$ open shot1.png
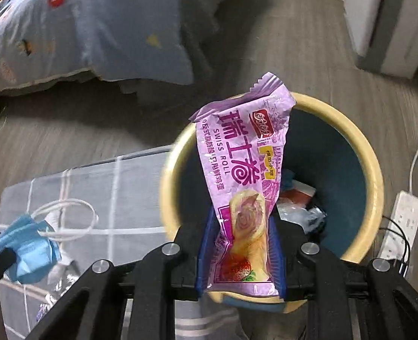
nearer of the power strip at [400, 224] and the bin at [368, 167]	the bin
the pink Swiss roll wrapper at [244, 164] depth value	10.4 centimeters
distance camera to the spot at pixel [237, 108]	10.6 centimeters
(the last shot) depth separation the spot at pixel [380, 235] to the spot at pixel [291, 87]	21.5 centimeters
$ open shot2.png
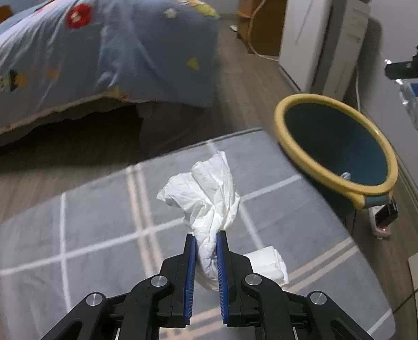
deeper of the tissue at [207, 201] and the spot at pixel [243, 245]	the spot at pixel [243, 245]
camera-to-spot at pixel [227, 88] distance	91.1 centimeters
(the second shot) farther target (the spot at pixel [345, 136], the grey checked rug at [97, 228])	the spot at pixel [345, 136]
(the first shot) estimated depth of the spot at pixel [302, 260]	7.2 centimeters
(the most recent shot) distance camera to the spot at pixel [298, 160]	28.0 centimeters
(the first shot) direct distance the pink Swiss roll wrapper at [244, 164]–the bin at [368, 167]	20.3 centimeters
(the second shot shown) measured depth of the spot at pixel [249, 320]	5.7 centimeters
